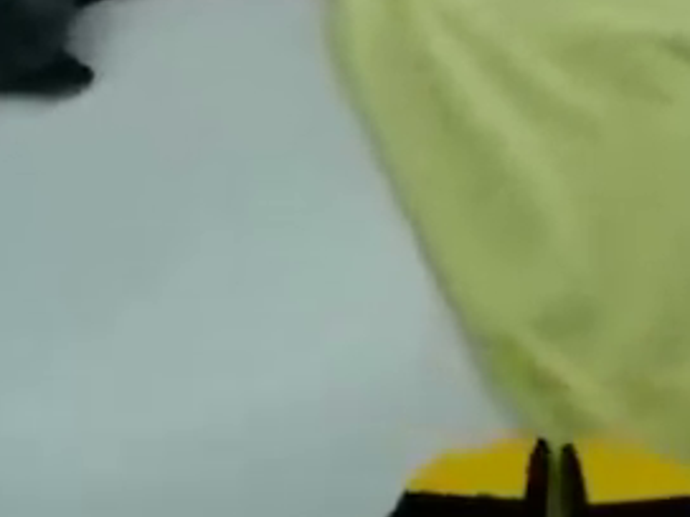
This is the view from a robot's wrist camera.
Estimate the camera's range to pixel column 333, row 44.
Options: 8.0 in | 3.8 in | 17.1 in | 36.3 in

8.0 in

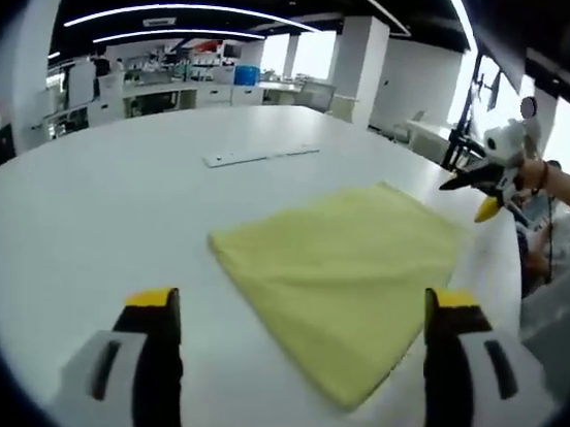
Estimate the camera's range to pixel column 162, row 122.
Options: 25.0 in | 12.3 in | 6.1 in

25.0 in

